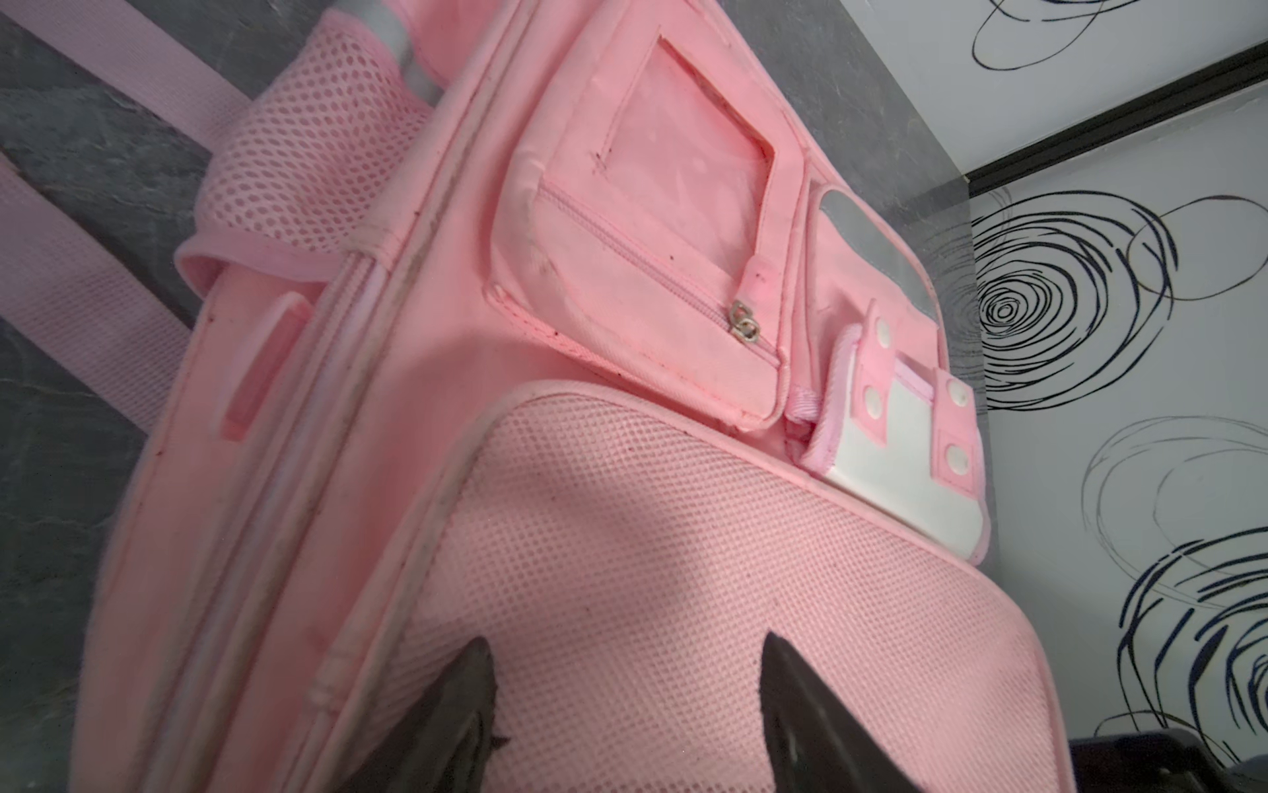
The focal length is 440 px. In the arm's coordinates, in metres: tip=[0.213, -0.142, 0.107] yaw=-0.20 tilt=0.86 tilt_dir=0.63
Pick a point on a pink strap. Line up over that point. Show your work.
Pink strap: pixel (103, 34)
Where the gripper would land: (610, 651)
Gap right in the image ≈ -0.109 m
Gap up in the image ≈ 0.157 m
Image right, in the arm's axes = (cos(yaw), sin(yaw)) = (cos(-0.20), sin(-0.20)) = (0.980, -0.199)
Image up, in the arm's axes = (-sin(yaw), cos(yaw)) = (0.199, 0.980)
Move = gap right × image right + gap up × image up = -0.109 × (0.980, -0.199) + 0.157 × (0.199, 0.980) = (-0.076, 0.176) m
New position = tip + move = (0.213, -0.142) + (-0.076, 0.176) = (0.137, 0.034) m
Distance to move = √((-0.076)² + 0.176²) = 0.192 m
Lined up already (within 0.02 m)? 0.192 ≥ 0.02, so no
